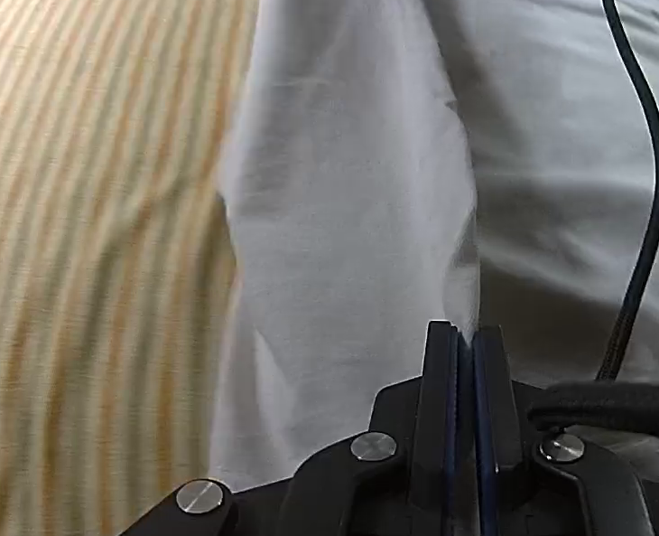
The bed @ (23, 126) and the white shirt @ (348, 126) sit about 0.131m from each other.
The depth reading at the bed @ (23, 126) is 0.193m.
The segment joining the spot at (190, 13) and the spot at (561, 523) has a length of 0.240m.
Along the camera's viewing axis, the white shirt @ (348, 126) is 0.193m out.
